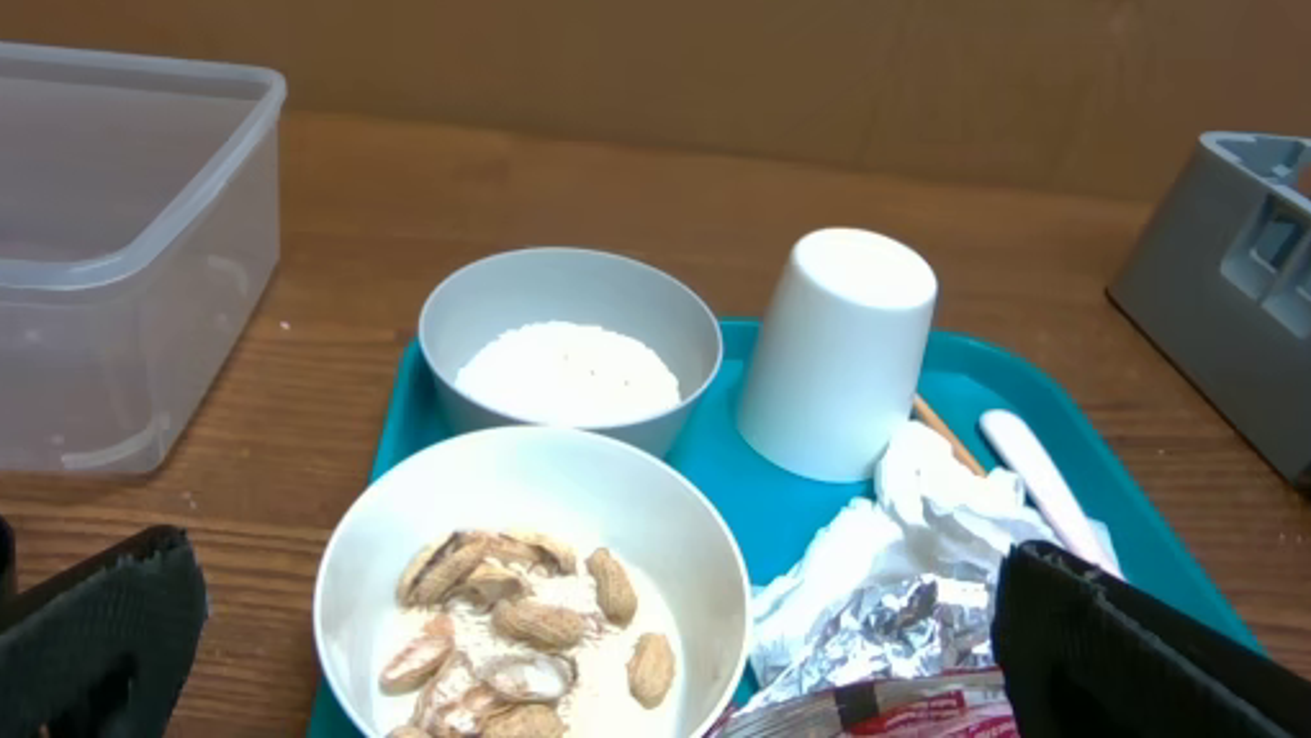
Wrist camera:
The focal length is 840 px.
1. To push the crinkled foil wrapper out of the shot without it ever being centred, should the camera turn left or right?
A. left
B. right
A
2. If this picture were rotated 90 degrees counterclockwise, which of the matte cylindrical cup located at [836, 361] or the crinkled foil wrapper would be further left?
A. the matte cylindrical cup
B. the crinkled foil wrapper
A
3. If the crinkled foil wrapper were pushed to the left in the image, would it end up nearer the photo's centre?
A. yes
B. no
A
